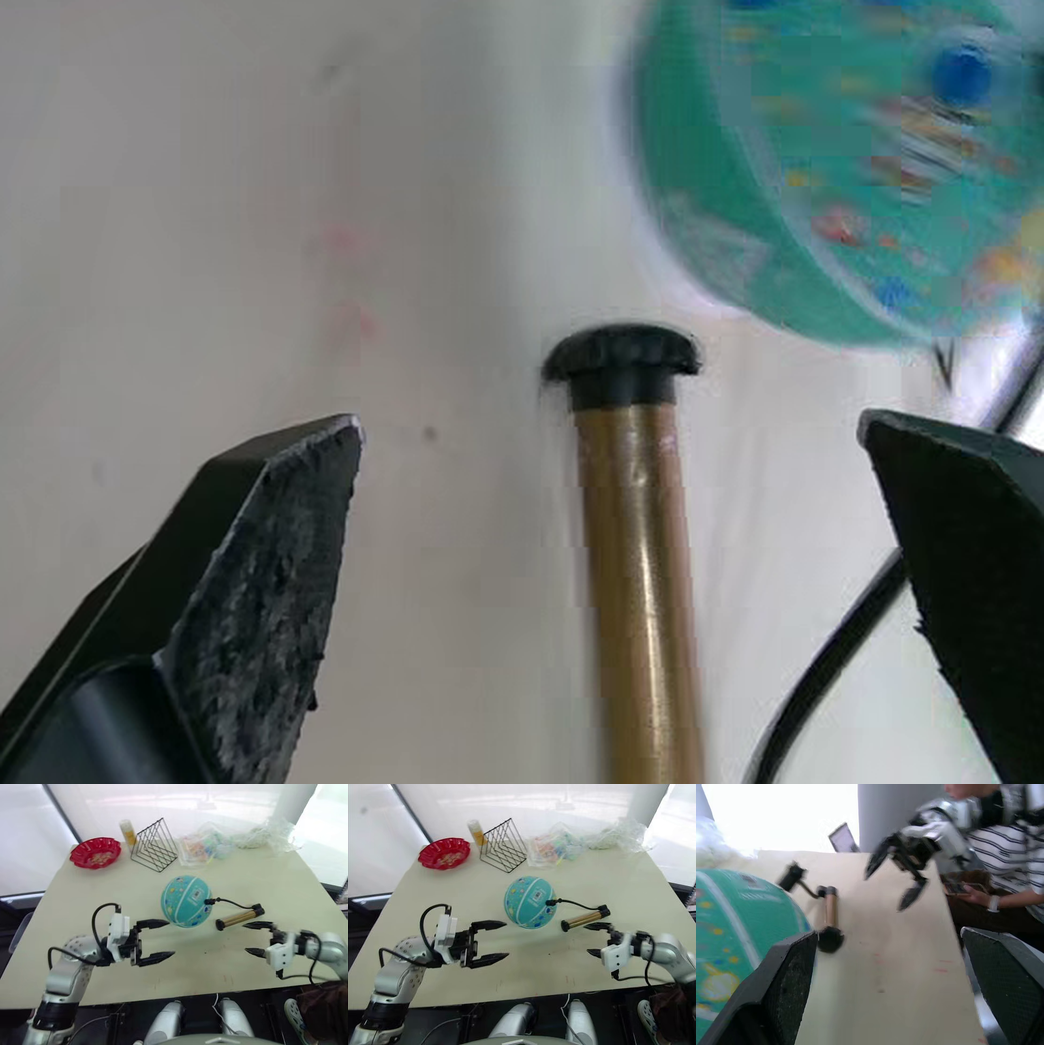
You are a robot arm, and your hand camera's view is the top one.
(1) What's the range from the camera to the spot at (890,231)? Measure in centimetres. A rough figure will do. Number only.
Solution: 21
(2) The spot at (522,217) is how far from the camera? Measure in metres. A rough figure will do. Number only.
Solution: 0.22
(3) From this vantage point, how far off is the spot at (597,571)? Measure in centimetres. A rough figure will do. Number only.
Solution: 20
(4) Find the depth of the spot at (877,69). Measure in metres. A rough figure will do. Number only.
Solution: 0.21
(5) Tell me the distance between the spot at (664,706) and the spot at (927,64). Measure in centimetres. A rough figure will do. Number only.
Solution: 19
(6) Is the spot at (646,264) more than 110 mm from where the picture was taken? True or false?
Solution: true
